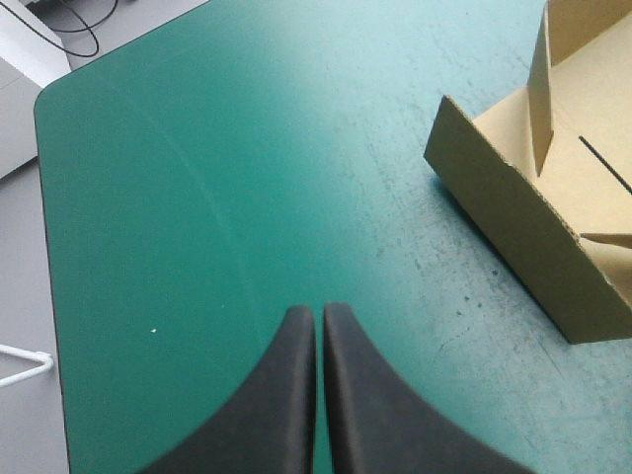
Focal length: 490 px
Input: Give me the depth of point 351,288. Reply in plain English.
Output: I'd say 408 mm.
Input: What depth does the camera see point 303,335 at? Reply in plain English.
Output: Its depth is about 99 mm.
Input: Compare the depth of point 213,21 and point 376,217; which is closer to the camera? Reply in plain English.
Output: Point 376,217 is in front.
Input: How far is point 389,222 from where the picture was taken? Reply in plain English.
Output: 418 mm.
